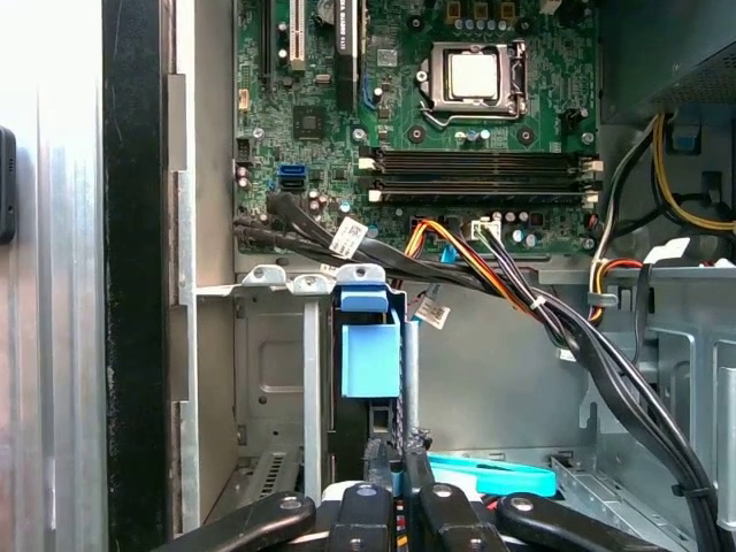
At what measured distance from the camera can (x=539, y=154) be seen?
0.30 m

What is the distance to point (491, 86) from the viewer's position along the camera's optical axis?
300 millimetres

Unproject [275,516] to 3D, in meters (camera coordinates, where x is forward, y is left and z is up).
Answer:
(0.101, 0.021, -0.053)

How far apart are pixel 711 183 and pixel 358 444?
32.3cm

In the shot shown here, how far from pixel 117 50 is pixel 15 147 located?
0.751ft

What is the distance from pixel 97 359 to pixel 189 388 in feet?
0.68

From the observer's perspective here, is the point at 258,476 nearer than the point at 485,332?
Yes

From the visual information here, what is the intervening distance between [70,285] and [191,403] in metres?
0.22

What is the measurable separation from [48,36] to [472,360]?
14.46 inches

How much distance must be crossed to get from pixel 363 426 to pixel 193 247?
87 mm

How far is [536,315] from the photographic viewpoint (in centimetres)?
25.4

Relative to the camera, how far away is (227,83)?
0.927ft

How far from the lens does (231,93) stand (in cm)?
29.2

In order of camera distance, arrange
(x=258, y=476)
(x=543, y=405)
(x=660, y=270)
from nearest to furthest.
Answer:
(x=660, y=270)
(x=258, y=476)
(x=543, y=405)

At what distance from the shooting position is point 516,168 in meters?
0.30

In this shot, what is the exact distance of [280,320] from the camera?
31.3 cm

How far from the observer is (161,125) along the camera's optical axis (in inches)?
5.55

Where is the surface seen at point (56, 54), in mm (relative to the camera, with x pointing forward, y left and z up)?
(306, 212, 154)

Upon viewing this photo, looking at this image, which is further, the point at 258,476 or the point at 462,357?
the point at 462,357

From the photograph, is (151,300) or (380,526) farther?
(151,300)

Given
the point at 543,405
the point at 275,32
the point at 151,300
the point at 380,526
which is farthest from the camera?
the point at 543,405

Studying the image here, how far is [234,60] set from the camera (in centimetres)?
29.6

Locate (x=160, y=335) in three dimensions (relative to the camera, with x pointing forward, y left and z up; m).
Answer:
(0.141, 0.065, -0.017)
